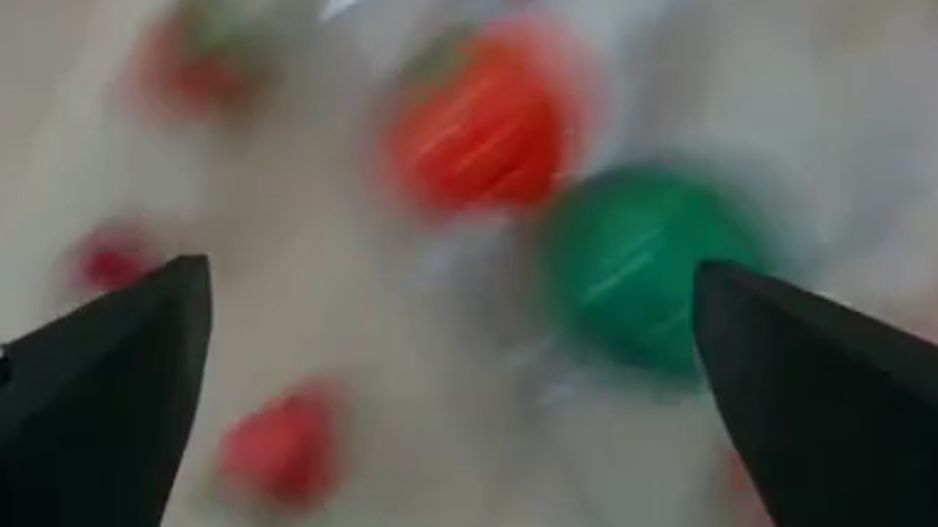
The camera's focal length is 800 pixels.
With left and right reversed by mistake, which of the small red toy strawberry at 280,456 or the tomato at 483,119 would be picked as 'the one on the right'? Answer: the small red toy strawberry
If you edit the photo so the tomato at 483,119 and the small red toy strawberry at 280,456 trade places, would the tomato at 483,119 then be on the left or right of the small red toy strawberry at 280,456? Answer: left
